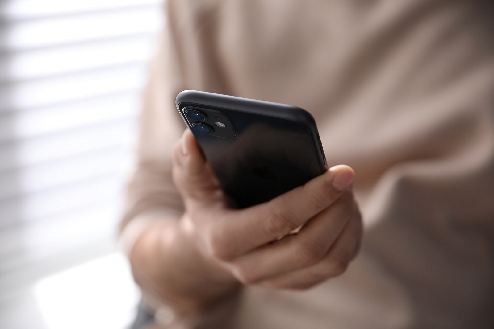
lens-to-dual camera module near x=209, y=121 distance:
252 millimeters
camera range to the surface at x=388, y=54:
371 millimeters
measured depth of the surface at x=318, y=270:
302 millimeters
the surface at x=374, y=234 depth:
359 millimeters
